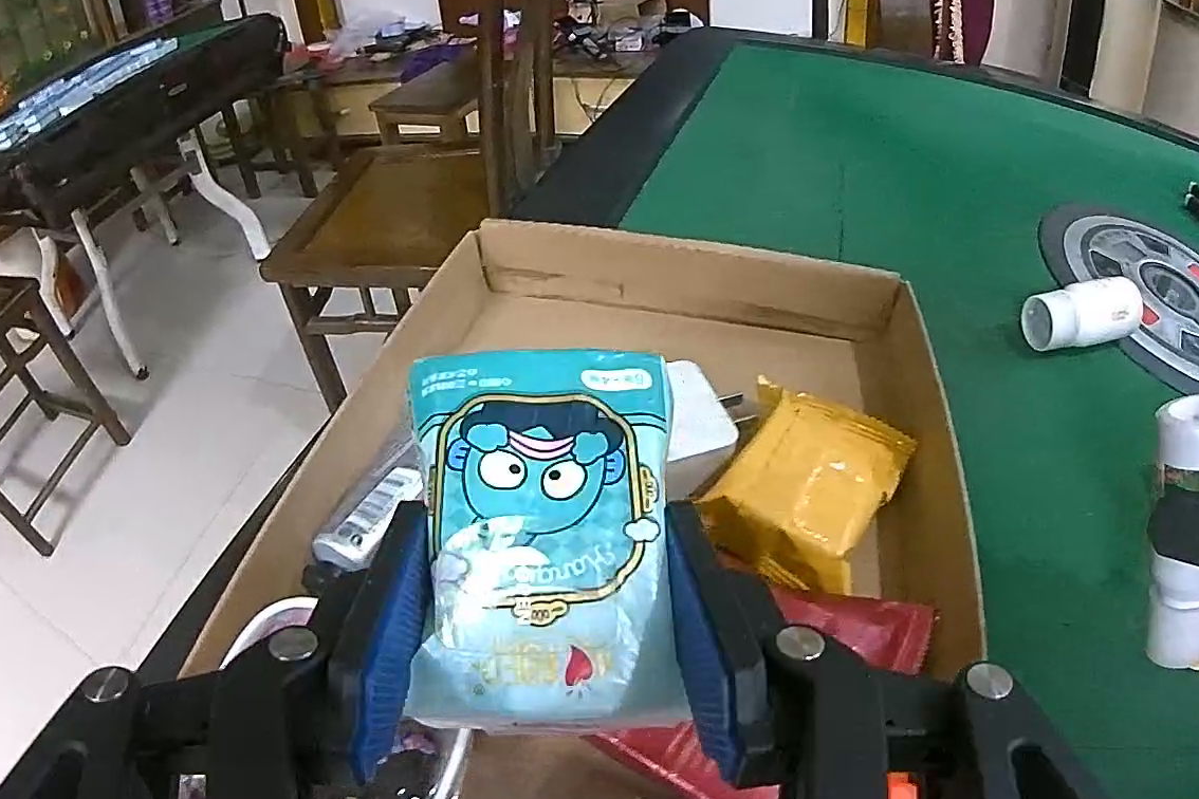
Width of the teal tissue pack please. 40mm.
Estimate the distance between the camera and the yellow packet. 185mm.
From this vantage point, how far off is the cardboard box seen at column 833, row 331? 277mm.
